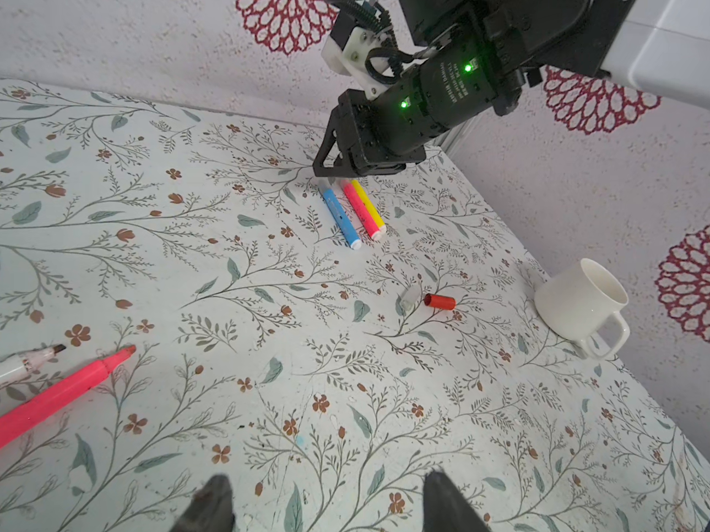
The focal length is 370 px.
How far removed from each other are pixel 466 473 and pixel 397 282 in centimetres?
21.7

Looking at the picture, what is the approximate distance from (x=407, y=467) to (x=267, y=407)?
0.440ft

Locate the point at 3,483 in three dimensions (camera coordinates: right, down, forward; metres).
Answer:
(-0.203, 0.119, 0.196)

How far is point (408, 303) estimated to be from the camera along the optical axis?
0.459m

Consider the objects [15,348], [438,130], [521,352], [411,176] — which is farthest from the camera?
[411,176]

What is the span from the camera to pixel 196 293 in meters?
0.334

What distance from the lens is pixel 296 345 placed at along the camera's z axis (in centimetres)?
34.9

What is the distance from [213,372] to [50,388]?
0.107 m

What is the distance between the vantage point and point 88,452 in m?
0.224

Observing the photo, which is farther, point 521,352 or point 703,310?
point 703,310

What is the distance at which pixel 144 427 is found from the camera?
0.812 ft

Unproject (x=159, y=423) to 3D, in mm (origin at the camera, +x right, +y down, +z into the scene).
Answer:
(-141, 106, 253)

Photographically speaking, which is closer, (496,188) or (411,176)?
(411,176)

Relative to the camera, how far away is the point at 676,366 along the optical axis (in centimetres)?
61.1

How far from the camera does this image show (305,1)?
547 mm

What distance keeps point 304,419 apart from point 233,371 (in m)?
0.071

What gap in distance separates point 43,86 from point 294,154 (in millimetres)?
306

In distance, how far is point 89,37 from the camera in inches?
17.44

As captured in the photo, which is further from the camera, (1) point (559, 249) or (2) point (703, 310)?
(1) point (559, 249)

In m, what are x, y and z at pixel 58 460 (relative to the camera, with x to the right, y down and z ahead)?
(-0.185, 0.114, 0.215)

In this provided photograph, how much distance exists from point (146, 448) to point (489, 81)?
34.5 cm

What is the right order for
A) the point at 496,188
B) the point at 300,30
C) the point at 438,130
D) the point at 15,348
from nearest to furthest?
the point at 15,348 → the point at 438,130 → the point at 300,30 → the point at 496,188

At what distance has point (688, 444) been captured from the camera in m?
0.555
